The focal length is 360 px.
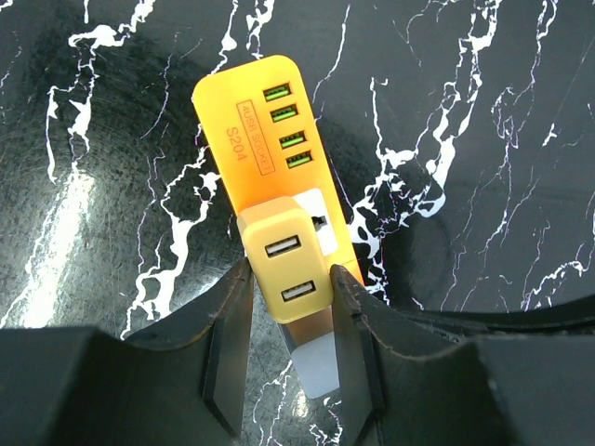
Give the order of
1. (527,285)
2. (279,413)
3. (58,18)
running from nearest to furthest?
(58,18), (279,413), (527,285)

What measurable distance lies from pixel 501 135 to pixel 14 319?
0.296m

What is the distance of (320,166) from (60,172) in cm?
12.4

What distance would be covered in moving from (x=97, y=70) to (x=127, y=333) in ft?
0.437

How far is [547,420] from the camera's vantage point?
1.16 inches

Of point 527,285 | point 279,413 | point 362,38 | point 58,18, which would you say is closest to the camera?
point 58,18

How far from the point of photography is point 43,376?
0.102ft

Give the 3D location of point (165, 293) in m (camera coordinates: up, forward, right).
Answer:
(-0.036, 0.195, -0.072)

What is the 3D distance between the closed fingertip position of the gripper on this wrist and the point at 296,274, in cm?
1.9

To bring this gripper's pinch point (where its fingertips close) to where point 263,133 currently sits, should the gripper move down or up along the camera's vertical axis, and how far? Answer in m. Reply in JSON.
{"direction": "up", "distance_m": 0.061}

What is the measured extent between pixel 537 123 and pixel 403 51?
0.355 feet

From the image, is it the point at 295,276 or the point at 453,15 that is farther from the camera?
the point at 453,15

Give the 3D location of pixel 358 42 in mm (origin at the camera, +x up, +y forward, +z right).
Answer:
(100, 196, 32)

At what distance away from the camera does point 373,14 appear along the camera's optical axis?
195 mm

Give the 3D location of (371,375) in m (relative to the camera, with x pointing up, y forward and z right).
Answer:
(-0.029, 0.070, 0.014)

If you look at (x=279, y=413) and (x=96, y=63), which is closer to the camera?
(x=96, y=63)

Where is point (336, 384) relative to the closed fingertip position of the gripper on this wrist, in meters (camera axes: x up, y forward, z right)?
(-0.049, 0.007, 0.018)

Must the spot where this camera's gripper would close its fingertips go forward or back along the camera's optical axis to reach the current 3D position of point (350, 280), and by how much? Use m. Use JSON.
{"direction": "back", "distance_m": 0.029}

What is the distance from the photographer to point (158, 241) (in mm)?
189

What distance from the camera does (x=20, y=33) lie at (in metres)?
0.157

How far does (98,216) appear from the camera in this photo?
179 mm

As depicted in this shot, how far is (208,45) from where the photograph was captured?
177 mm

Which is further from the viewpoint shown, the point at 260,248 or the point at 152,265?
the point at 152,265

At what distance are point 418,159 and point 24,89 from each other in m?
0.205

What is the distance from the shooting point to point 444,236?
234 millimetres

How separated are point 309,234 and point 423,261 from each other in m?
0.131

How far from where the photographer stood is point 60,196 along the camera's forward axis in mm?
173
